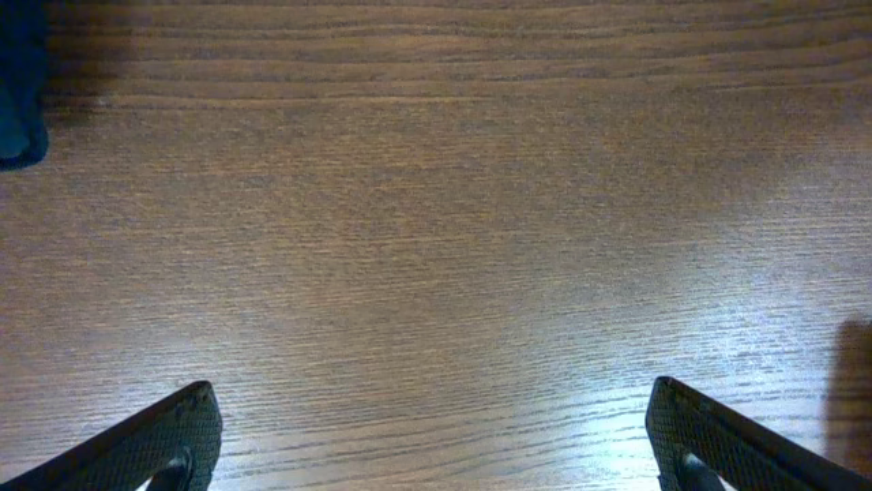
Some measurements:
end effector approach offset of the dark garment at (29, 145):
65 mm.
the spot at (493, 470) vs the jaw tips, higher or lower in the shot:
Lower.
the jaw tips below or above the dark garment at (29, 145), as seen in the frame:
Below.
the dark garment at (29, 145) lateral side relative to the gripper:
Left.
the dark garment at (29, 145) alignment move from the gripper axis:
Left 126 mm; up 40 mm.
